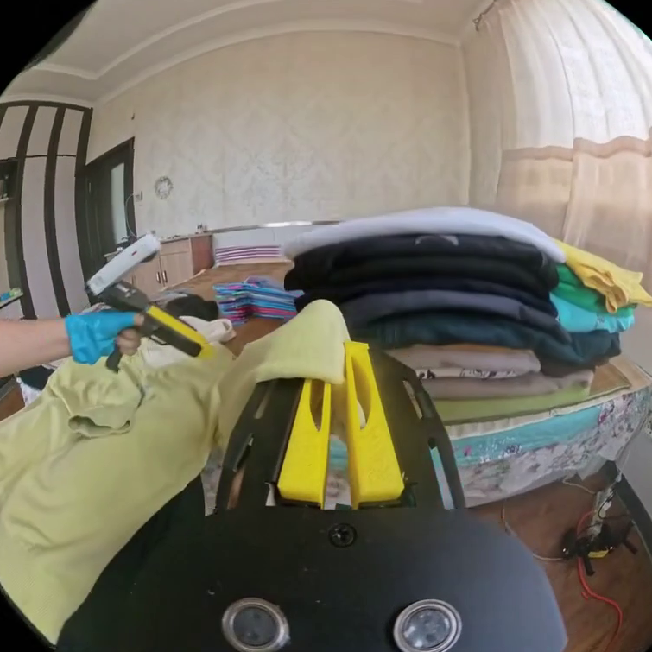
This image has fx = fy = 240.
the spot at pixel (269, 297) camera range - 78 centimetres
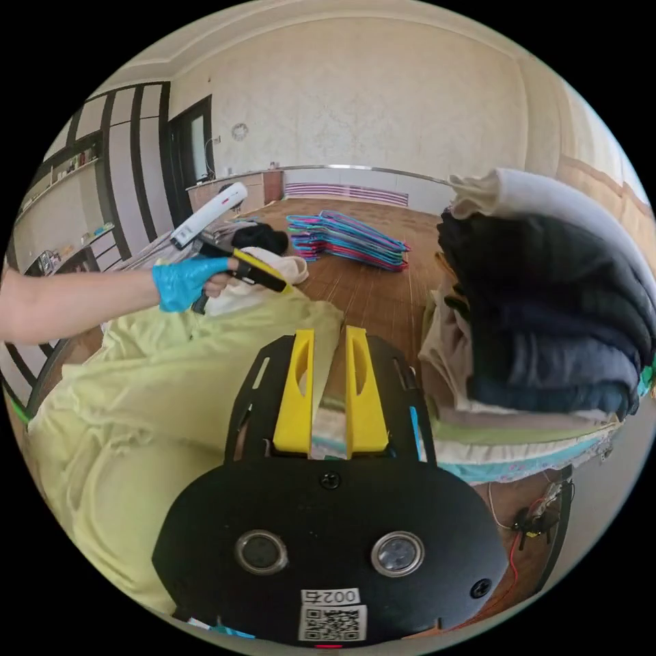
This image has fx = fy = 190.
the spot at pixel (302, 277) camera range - 46 centimetres
